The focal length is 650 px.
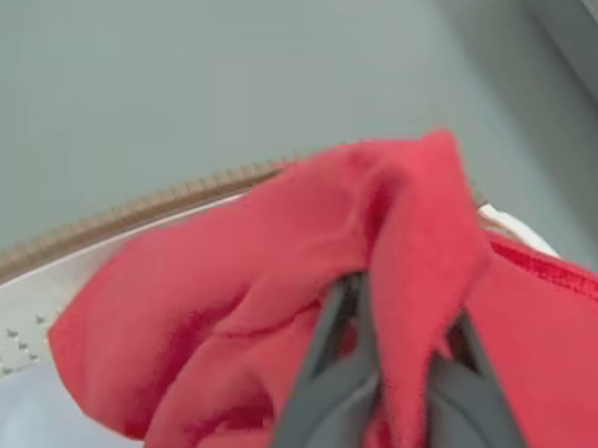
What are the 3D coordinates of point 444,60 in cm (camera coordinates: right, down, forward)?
(12.5, -14.0, 54.1)

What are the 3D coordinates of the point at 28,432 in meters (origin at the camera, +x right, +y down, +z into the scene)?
(-0.129, 0.101, 0.325)

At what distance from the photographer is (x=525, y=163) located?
0.51 m

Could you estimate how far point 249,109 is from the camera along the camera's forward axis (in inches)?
19.61

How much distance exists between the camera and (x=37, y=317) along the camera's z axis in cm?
30.4

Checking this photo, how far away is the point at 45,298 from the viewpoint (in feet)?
0.98

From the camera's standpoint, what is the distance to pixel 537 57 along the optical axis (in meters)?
0.55

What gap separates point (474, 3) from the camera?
1.875ft

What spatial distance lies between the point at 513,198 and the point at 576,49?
0.12 m

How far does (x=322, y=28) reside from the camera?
538 mm

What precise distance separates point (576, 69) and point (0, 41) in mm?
439

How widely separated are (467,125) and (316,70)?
5.12 inches

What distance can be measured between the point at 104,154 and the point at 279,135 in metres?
0.12

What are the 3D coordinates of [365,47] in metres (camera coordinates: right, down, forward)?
(0.056, -0.148, 0.537)

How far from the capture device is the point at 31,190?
450 millimetres

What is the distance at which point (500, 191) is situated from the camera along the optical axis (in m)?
0.49
